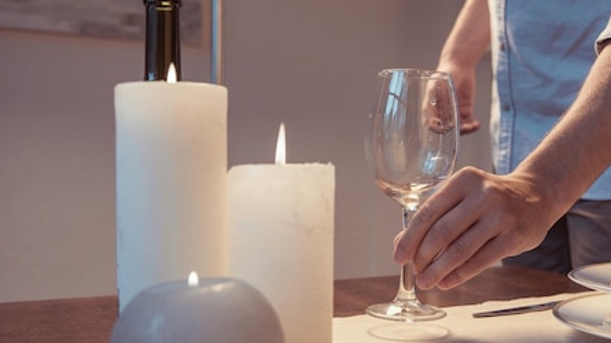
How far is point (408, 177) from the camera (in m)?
0.741
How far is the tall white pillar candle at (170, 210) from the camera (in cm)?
51.1
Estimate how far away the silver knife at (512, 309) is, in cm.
77.9
